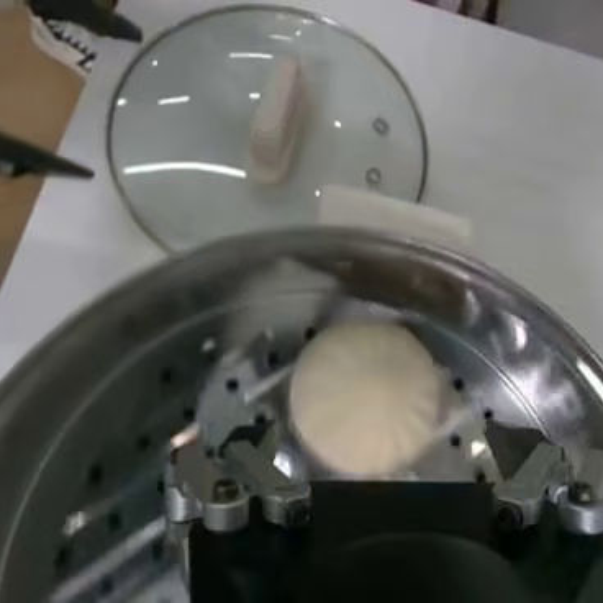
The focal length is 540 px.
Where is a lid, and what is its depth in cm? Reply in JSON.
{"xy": [192, 90], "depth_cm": 48.3}
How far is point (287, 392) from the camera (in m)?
0.279
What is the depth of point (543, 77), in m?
0.565
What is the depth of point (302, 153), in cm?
48.3
